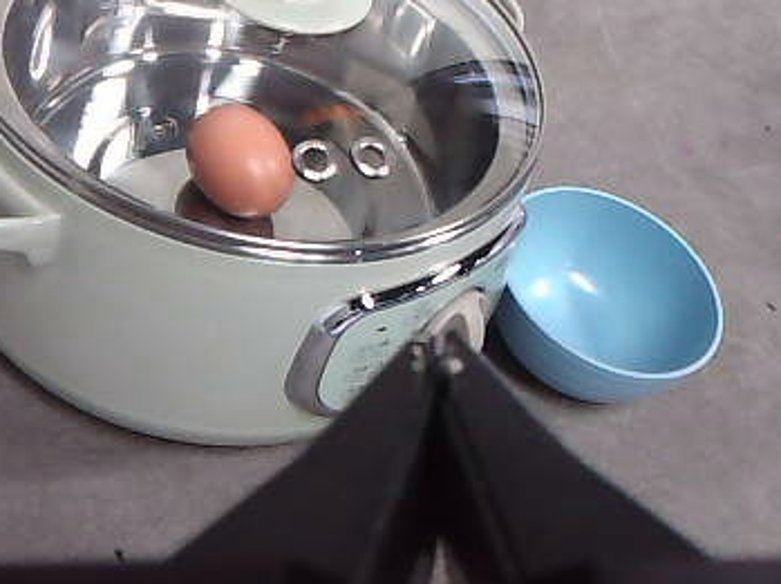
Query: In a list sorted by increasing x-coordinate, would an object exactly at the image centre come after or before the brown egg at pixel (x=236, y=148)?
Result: after
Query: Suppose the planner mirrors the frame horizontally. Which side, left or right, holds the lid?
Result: right
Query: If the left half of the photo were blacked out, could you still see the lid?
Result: no
